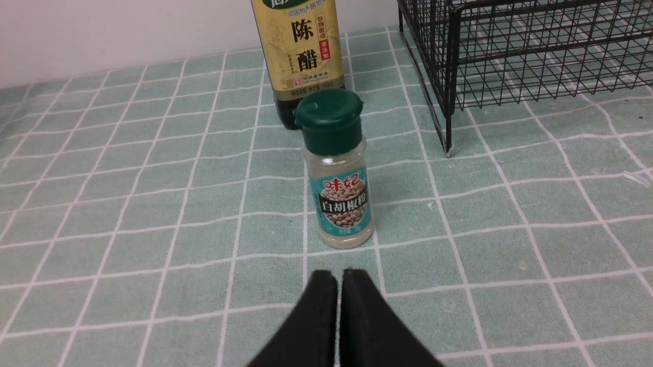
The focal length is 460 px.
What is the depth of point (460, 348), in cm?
24.6
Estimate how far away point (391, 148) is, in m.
0.381
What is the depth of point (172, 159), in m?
0.409
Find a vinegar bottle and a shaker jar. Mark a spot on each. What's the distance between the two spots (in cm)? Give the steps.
Vinegar bottle: pixel (301, 51), depth: about 37.2 cm
Shaker jar: pixel (338, 174), depth: about 26.9 cm
Difference in the image plane: about 10.6 cm
Depth difference = 37.2 - 26.9 = 10.3 cm
Total distance = sqrt(difference in the image plane^2 + depth difference^2) = sqrt(10.6^2 + 10.3^2) = 14.8 cm
